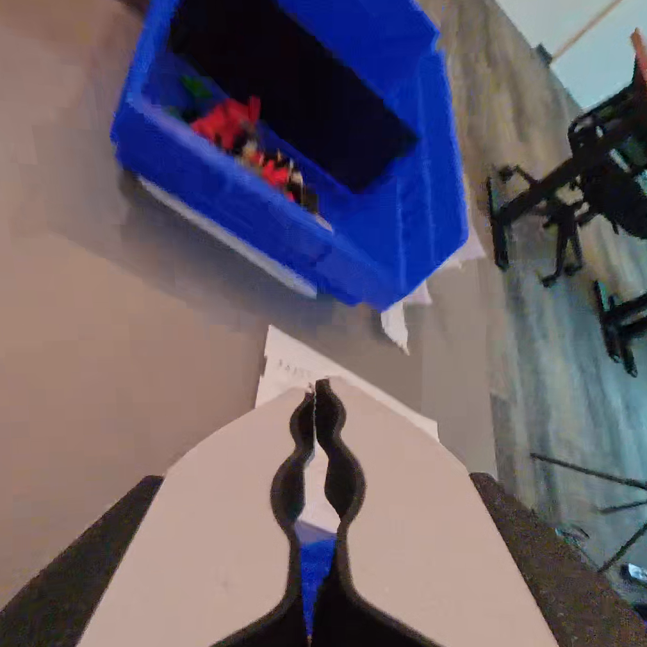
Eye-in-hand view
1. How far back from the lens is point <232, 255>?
It's roughly 37.1 centimetres from the lens.
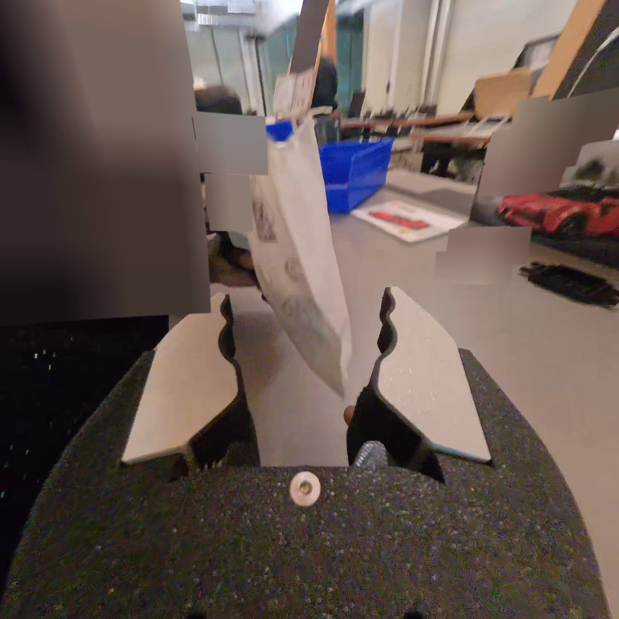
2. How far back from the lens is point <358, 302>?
It's roughly 31.9 centimetres from the lens.
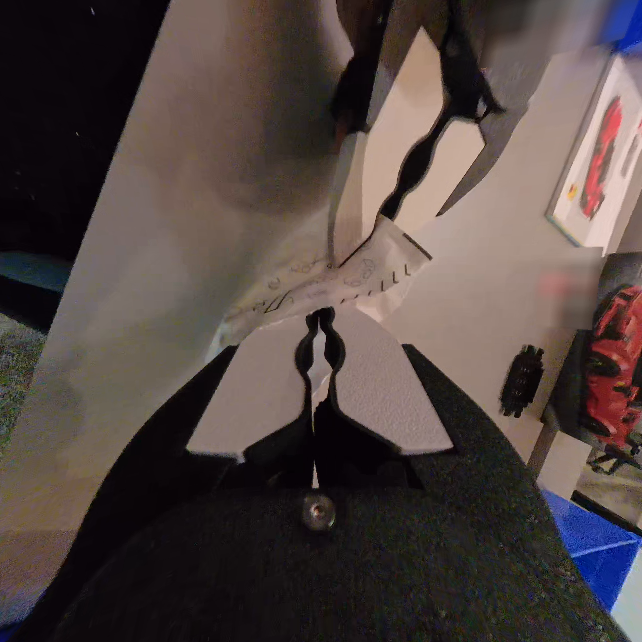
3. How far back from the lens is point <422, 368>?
It's roughly 8.5 centimetres from the lens.
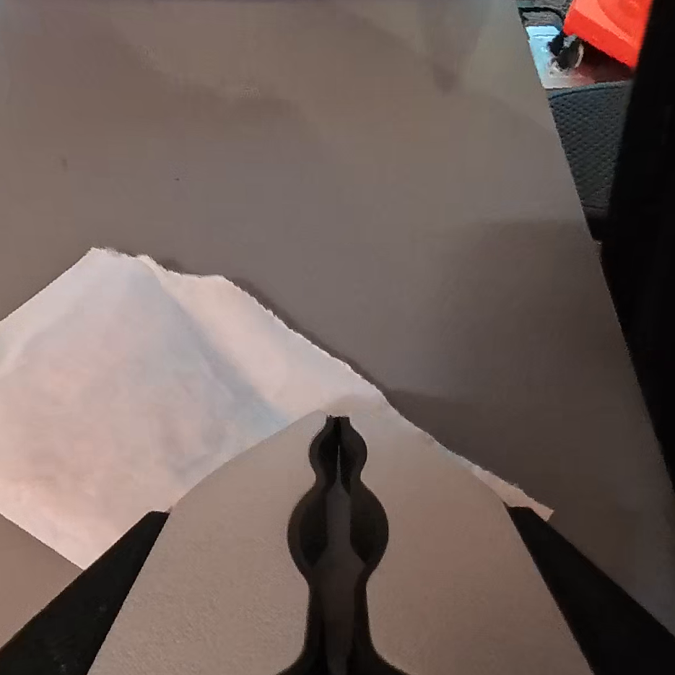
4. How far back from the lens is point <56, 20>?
It's roughly 20.0 centimetres from the lens.
